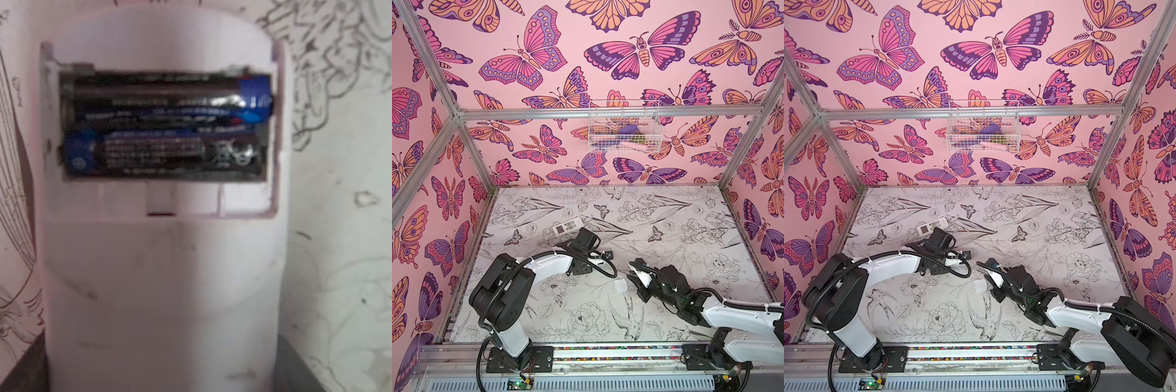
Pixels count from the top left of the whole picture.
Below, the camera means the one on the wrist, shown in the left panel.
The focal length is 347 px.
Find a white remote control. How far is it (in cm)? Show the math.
Position in the image: (162, 284)
Opposite edges: (40, 239), (287, 239)
Apparent size = 287 - 40 = 247 px
Real size ≈ 5.4 cm
Distance from the camera = focal length · real size / apparent size = 347 · 5.4 / 247 = 7.6 cm
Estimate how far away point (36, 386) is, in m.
0.076
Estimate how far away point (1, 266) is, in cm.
14.8
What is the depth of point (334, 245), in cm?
8.8
